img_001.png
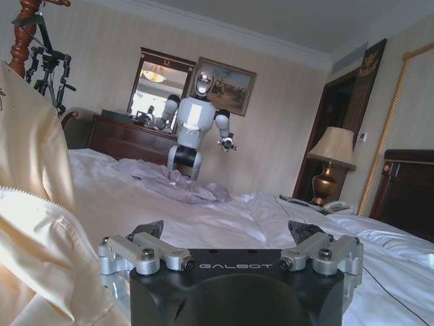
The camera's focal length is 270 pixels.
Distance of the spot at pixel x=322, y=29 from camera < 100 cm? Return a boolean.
false
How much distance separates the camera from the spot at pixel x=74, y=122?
290 cm
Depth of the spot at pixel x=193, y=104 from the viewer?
200 cm
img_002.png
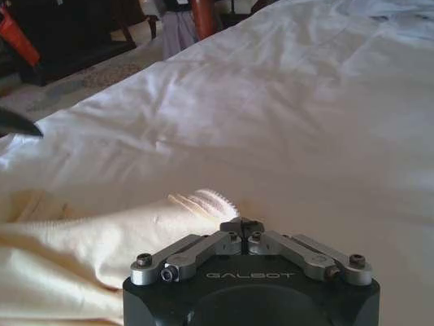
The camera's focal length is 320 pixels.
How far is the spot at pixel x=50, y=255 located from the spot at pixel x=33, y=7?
323 cm
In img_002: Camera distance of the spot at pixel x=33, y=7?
276 cm
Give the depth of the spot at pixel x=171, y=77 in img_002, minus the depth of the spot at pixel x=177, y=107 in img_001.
-133 cm
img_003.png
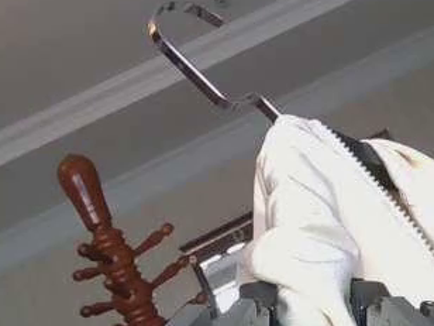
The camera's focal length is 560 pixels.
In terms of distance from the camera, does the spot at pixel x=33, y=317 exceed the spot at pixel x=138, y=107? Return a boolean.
true
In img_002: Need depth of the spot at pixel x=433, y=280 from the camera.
27 cm
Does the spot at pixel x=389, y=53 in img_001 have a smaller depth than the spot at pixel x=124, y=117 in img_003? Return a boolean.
true
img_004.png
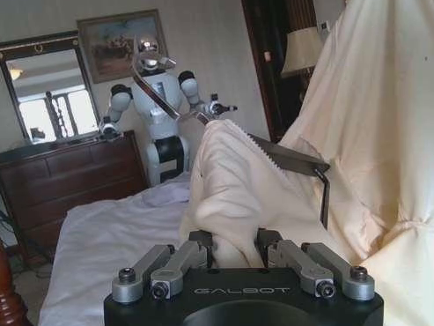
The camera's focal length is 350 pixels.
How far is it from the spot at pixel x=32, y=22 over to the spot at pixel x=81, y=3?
47 cm
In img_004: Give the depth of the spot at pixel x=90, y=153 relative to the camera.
298 cm
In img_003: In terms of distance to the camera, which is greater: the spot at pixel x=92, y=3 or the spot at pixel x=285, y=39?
the spot at pixel x=285, y=39
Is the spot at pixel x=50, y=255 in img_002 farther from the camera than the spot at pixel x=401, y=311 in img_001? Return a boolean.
false
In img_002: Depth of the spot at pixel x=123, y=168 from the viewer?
49 cm
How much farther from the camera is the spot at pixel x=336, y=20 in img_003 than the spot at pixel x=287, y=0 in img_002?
172 cm
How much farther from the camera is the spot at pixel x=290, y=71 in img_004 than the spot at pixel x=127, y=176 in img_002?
219 cm
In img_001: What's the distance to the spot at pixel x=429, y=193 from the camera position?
153 cm
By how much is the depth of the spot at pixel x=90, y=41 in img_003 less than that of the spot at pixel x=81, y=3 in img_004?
78 cm
